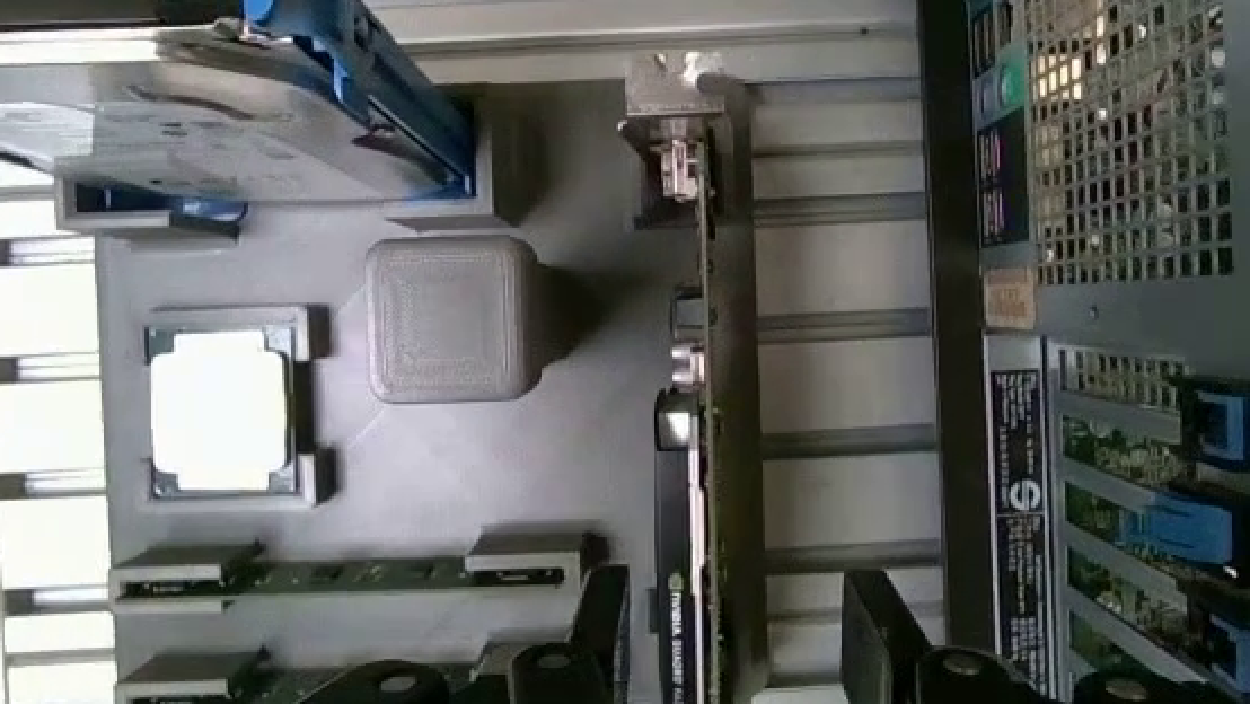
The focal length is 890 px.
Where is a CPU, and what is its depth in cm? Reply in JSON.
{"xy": [224, 414], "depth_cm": 27.4}
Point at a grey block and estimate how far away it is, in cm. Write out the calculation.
Pixel: (452, 319)
Edge pixels: (461, 232), (471, 401)
Apparent size = √((471 - 461)² + (401 - 232)²) = 169 px
Physical size ≈ 2.9 cm
Distance = focal length × physical size / apparent size = 890 × 2.9 / 169 = 15.3 cm
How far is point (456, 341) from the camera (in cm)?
15.3
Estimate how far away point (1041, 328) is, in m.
0.239
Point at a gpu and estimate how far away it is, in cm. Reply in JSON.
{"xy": [711, 434], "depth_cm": 21.7}
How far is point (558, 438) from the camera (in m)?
0.294
